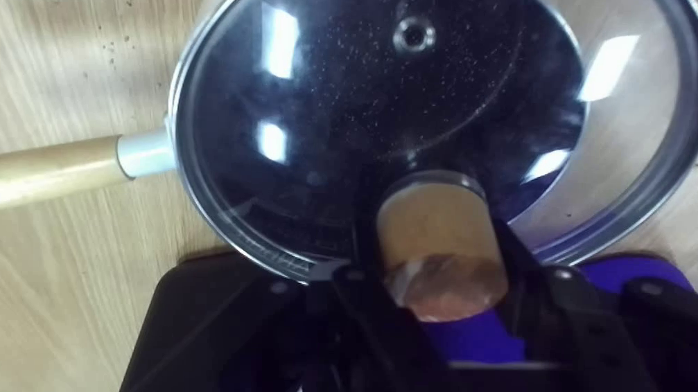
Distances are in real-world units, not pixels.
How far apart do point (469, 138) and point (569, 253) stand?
65 mm

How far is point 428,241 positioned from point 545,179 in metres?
0.064

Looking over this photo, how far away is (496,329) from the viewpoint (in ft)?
1.276

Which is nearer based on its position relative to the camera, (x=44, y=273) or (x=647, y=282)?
(x=647, y=282)

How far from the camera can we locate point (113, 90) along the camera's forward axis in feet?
0.984

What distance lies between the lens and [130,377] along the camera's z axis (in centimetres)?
31.8

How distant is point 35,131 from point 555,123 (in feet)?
1.025

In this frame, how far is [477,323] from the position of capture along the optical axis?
398 millimetres

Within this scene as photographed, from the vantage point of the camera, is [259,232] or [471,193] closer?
[471,193]

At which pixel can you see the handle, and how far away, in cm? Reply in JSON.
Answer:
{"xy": [14, 176], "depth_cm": 23.6}

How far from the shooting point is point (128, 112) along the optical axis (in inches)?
12.32

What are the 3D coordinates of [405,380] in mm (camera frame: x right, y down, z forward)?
(9, 30, 83)

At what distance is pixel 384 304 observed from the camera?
107 millimetres

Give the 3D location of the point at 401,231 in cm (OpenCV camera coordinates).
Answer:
(1.6, 1.1, 15.5)

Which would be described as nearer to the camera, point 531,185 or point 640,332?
point 640,332

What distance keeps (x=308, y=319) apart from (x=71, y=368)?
613 millimetres

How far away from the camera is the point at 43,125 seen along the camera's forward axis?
1.056 feet

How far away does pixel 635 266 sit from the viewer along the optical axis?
0.383m
